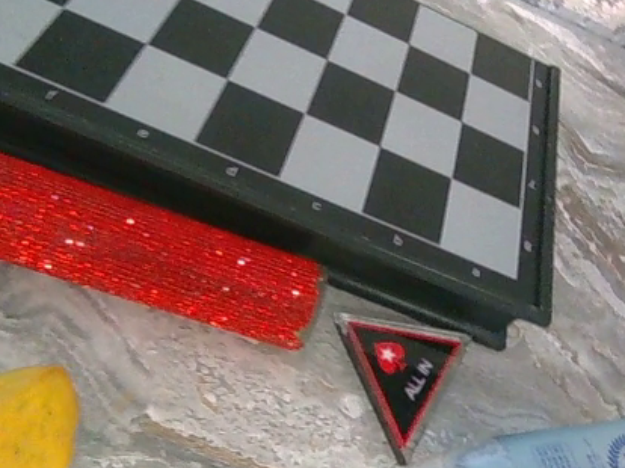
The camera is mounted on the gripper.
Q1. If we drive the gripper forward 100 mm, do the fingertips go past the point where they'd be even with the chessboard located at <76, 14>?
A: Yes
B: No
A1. B

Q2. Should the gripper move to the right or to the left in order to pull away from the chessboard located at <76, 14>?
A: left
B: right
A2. B

